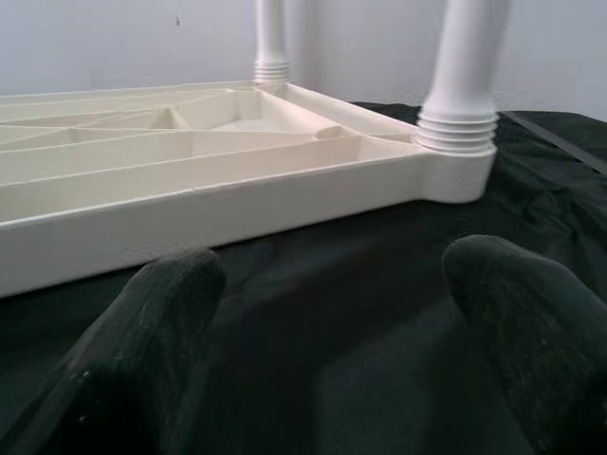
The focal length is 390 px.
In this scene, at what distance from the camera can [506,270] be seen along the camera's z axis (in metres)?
0.075

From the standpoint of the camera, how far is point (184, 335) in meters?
0.077

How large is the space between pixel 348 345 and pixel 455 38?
18.7cm

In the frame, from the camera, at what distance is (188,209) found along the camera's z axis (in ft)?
0.597

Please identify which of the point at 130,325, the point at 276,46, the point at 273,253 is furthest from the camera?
the point at 276,46

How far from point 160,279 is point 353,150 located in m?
0.211

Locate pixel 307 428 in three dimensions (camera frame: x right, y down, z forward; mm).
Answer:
(1, 65, 120)

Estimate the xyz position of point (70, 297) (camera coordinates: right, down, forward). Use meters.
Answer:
(-0.101, 0.033, 0.164)

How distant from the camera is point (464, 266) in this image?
0.091 m

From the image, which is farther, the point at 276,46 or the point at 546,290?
the point at 276,46

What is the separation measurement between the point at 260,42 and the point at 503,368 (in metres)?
0.477

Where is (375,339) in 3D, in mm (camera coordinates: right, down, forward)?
(27, 46, 151)

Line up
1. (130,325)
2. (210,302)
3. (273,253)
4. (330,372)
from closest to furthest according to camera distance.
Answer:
(130,325) < (210,302) < (330,372) < (273,253)

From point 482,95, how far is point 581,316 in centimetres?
20.4

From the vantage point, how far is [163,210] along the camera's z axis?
177 millimetres

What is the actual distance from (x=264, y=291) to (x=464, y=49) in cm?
17.9

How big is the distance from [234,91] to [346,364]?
360 mm

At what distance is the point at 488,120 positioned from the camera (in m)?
0.234

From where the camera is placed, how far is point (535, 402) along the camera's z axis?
68 millimetres

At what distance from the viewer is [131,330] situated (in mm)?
60

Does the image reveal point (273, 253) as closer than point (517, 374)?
No

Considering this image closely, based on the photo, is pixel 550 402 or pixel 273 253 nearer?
pixel 550 402

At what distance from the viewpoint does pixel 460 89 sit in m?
0.231
